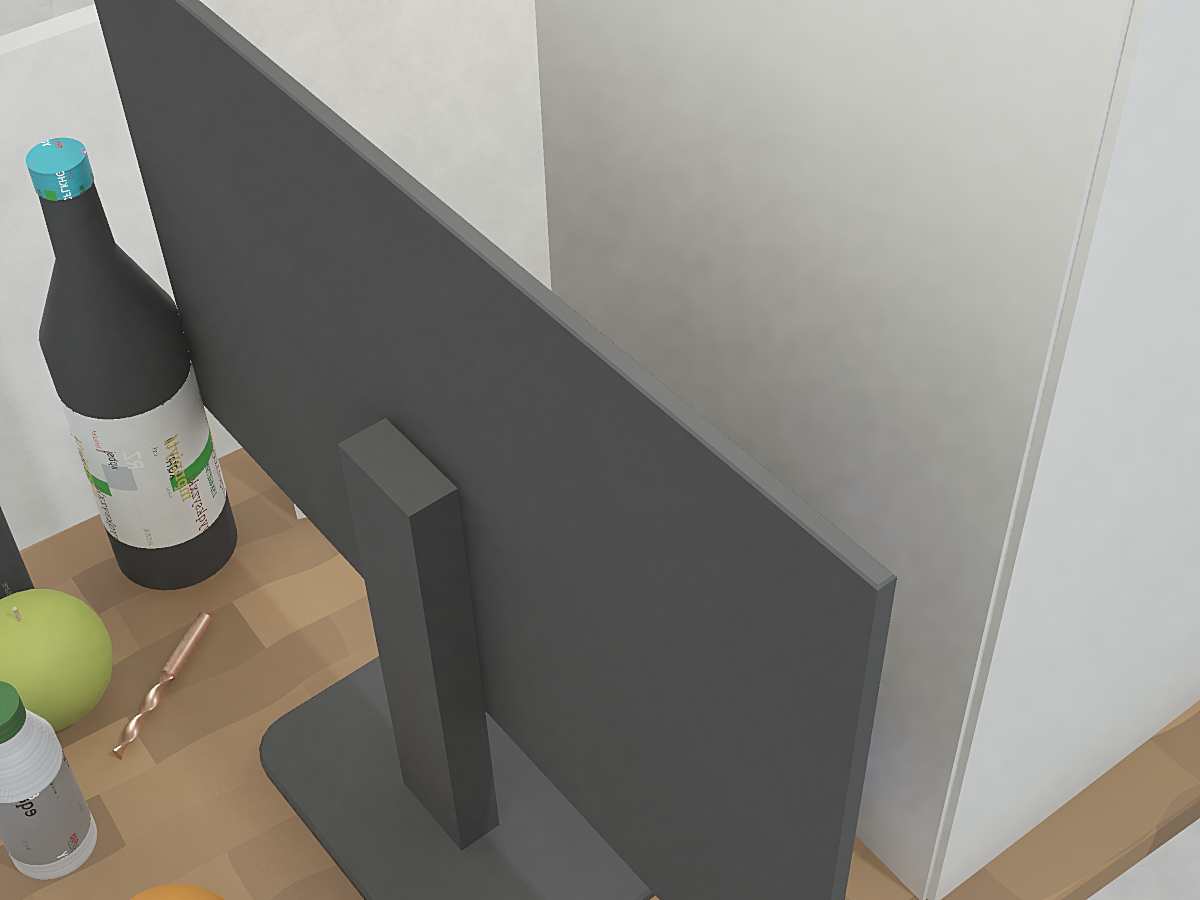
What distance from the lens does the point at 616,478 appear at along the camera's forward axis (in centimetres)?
60.0

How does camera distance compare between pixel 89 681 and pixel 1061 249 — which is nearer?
pixel 1061 249

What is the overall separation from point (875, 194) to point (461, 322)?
0.539 feet

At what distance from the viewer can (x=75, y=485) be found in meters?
1.315

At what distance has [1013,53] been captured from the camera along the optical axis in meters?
0.555

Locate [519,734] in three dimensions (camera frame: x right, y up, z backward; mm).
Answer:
(-39, -137, -825)

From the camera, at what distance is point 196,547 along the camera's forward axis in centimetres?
103.6

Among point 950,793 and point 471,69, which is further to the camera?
point 471,69

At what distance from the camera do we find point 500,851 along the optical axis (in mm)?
911

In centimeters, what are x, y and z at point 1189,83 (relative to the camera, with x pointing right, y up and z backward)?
(18.9, 11.8, -54.9)

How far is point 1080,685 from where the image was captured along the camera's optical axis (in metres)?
0.833

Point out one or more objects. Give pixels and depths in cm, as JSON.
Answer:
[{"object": "bottle", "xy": [127, 388], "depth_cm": 93.1}]

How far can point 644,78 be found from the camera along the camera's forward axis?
746 millimetres

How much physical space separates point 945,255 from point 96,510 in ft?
2.925

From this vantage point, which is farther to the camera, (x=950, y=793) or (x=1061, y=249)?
(x=950, y=793)

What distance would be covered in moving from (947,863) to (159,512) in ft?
1.597

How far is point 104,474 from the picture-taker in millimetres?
981

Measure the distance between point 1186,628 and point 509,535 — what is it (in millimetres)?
388
